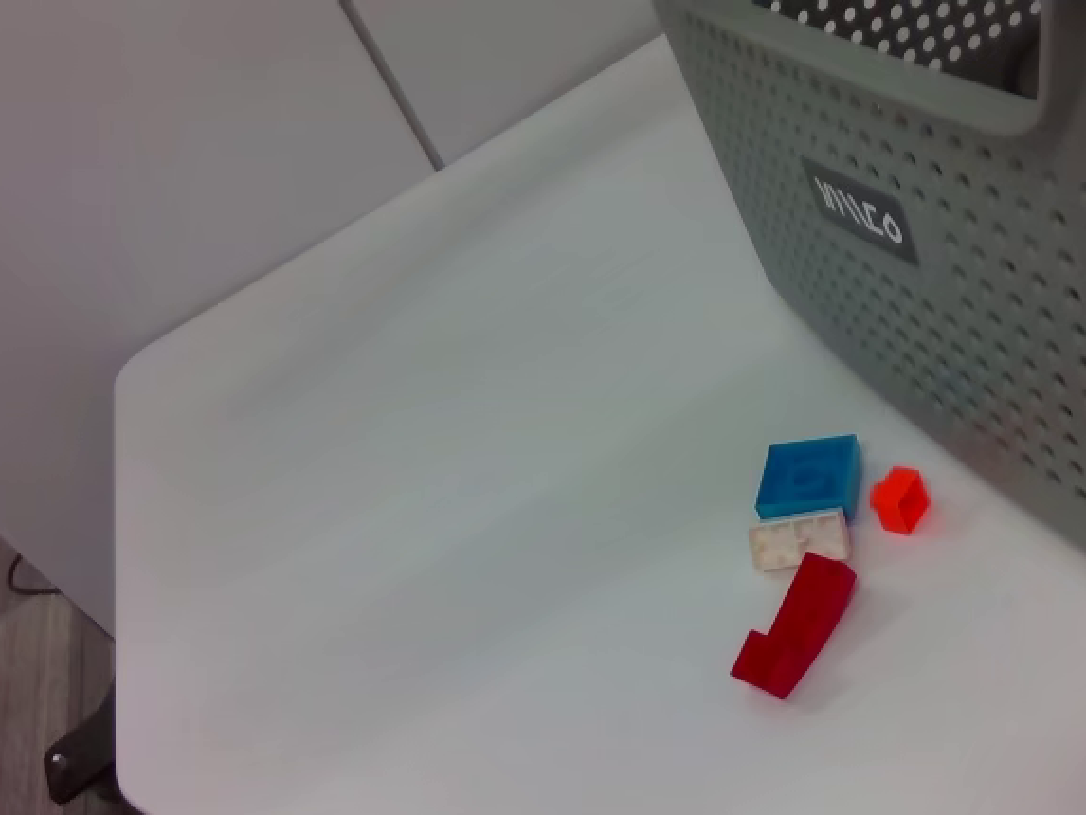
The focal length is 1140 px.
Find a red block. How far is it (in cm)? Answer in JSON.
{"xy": [774, 662], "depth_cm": 34.9}
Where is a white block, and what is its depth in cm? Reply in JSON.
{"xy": [781, 541], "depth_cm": 38.5}
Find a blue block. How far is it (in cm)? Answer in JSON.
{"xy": [812, 474], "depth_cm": 39.6}
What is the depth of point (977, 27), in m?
0.493
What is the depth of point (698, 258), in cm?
53.9
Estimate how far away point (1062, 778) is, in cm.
29.7
